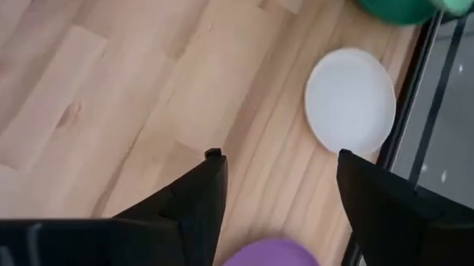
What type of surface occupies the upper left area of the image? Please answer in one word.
Wood
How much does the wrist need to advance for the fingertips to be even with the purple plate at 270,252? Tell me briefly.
232 millimetres.
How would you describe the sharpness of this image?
The image is somewhat blurry and lacks fine detail.
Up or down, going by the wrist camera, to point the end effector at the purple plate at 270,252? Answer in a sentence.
It has to go down to point at the purple plate at 270,252.
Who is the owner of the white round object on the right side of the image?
It is not possible to tell from the photo who owns the white round object.
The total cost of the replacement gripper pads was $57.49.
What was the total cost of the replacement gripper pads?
The total cost of the replacement gripper pads was $57.49.
